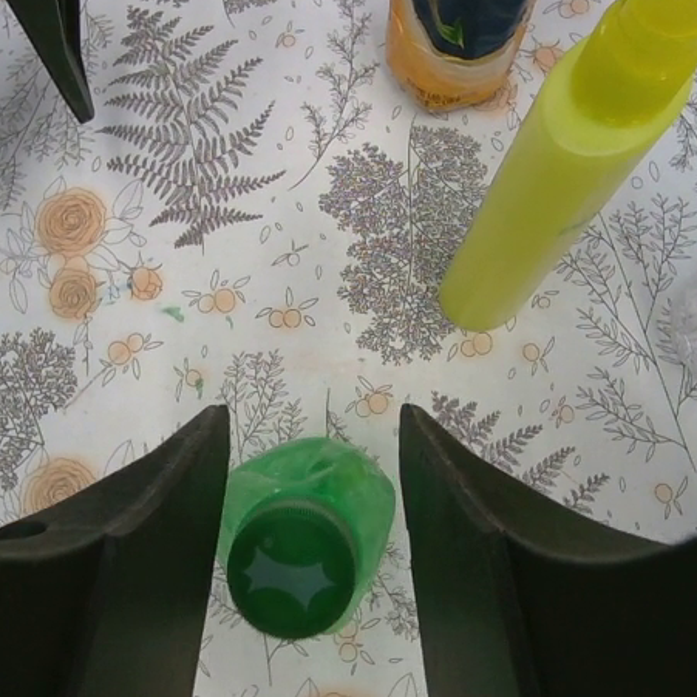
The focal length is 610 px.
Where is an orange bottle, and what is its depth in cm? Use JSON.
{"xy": [458, 25], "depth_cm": 26.2}
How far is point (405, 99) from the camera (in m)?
0.332
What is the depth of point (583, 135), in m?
0.142
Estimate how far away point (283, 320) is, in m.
0.311
